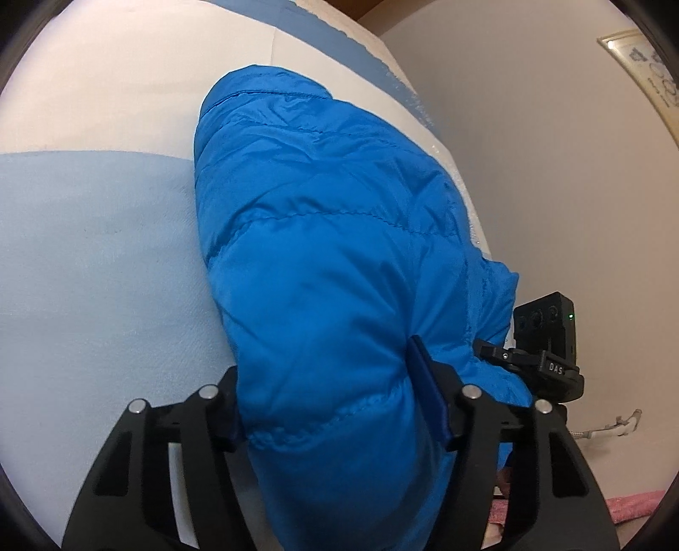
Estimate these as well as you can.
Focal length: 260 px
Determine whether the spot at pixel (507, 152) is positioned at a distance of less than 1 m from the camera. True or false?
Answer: True.
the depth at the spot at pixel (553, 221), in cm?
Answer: Approx. 60.8 cm.
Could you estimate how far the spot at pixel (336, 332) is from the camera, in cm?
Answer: Approx. 8.2 cm.
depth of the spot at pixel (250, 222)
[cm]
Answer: Approx. 9.0 cm.
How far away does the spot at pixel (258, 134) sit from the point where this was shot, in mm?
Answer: Approx. 107 mm.
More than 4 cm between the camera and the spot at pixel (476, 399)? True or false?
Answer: True.
